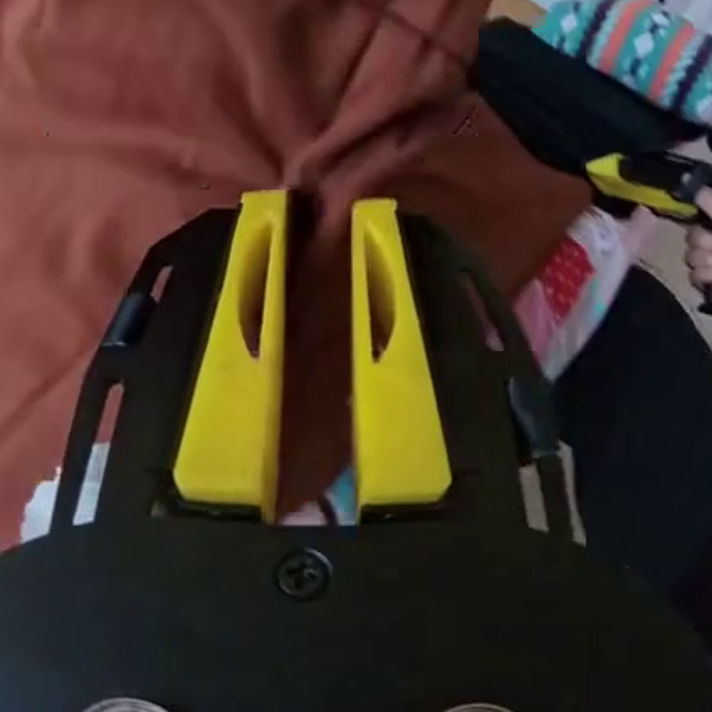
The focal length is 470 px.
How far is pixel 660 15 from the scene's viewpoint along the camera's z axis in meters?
0.512

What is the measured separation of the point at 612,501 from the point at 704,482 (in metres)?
0.090

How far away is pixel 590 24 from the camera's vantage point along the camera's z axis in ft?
1.827

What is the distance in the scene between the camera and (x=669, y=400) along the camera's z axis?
1.375ft

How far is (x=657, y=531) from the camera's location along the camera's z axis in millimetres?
378

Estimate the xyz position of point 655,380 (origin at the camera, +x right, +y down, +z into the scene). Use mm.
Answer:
(298, 42, 434)

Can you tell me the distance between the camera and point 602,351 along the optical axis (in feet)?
1.573

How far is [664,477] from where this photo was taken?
398 millimetres

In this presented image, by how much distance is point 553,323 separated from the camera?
0.421 meters

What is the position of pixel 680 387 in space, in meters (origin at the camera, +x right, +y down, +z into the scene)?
(0.319, 0.051, 0.419)

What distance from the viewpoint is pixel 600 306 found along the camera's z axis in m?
0.475

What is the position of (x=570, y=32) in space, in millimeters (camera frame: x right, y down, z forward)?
(354, -477, 579)

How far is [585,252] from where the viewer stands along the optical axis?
46.3 cm
